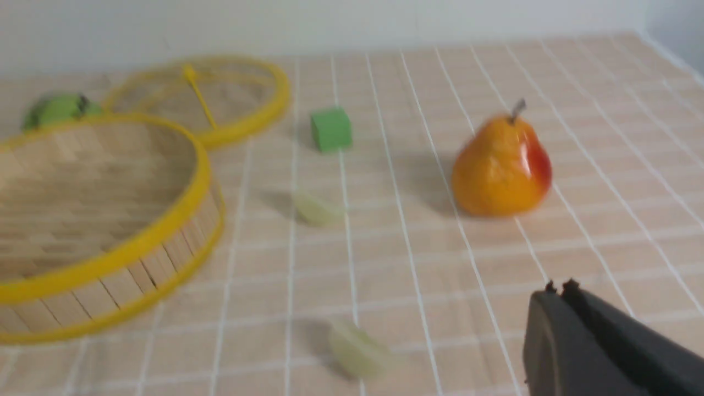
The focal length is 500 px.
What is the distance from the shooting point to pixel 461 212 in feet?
1.440

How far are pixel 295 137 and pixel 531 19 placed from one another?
0.376 metres

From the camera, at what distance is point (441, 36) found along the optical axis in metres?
0.692

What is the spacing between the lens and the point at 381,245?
0.415 metres

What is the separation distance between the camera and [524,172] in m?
0.392

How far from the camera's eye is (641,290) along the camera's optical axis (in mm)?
365

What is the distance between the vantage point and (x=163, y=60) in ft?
2.303

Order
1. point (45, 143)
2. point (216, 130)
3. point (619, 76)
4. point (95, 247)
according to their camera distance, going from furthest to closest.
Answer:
1. point (619, 76)
2. point (216, 130)
3. point (45, 143)
4. point (95, 247)

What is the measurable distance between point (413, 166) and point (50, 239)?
0.321 m

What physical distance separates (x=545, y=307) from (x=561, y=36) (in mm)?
679

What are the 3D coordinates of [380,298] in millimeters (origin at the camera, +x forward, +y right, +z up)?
(374, 13, -69)

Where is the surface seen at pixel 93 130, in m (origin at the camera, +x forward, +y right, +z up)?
(0.480, -0.257, 0.074)

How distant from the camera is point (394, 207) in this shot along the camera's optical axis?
0.450 m

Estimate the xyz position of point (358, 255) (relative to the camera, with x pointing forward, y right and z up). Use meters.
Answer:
(0.408, -0.004, -0.040)

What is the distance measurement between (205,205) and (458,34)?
0.456 metres

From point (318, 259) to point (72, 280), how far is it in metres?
0.173

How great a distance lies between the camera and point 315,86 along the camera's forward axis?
629 millimetres

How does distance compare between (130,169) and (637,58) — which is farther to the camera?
(637,58)

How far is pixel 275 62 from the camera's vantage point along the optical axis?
685mm

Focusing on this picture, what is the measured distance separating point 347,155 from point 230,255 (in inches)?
6.50

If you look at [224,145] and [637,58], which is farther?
[637,58]

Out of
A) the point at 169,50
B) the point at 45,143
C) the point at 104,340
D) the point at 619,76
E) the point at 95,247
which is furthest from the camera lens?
the point at 169,50

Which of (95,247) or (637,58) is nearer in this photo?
(95,247)
